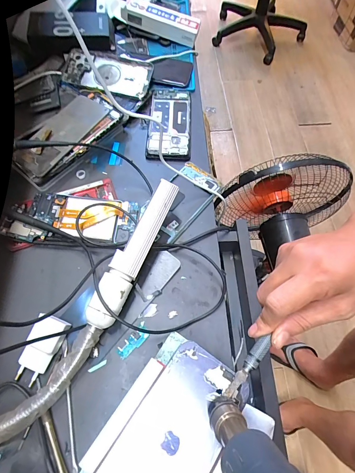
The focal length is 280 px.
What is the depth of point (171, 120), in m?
0.48
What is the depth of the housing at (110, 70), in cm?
52.2
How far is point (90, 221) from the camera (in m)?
0.38
